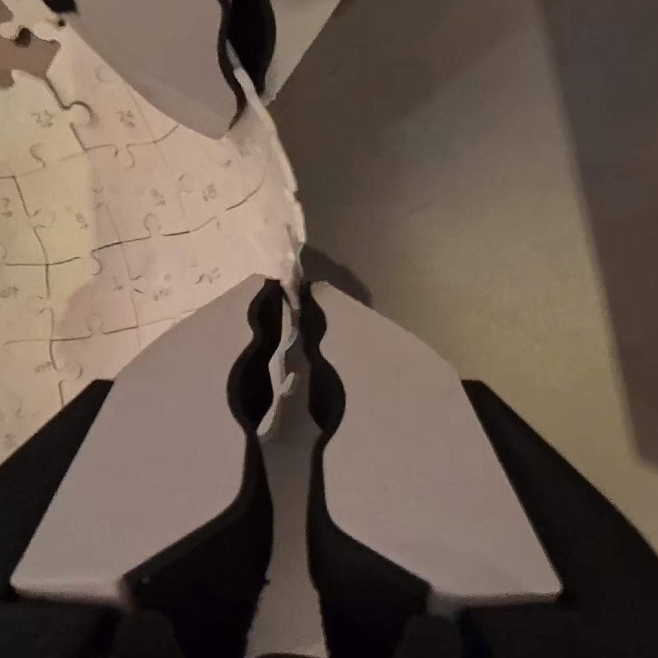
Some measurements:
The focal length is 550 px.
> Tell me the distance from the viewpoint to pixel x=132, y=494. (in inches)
2.8in.
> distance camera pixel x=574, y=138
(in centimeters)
16.8cm.
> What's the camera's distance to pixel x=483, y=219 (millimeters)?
173mm.
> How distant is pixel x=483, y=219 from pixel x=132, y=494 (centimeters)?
13.6cm.
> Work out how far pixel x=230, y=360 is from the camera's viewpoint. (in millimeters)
97mm.
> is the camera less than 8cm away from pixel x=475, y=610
Yes.
